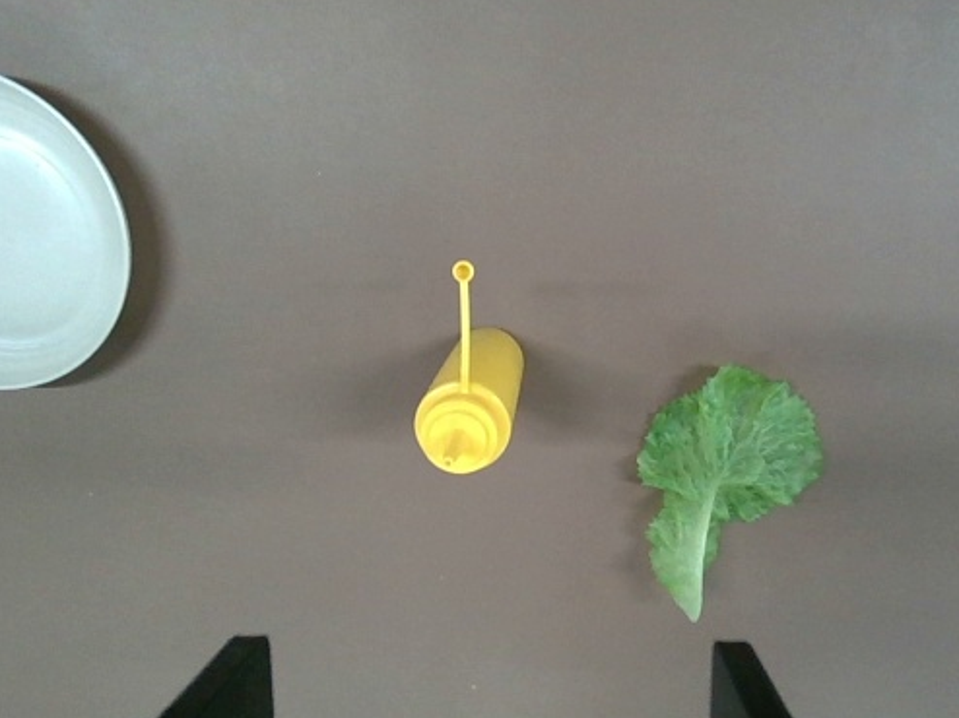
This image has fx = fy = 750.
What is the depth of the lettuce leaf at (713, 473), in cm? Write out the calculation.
Actual size ≈ 14.2 cm
Endpoints: (651, 547), (786, 387)
Size in the image = √((786 − 651)² + (547 − 387)²) = 209 px
Depth = focal length × actual size ÷ size in the image = 750 × 14.2 ÷ 209 = 51.0 cm
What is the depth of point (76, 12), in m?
0.447
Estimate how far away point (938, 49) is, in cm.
44.8
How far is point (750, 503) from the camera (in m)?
0.523
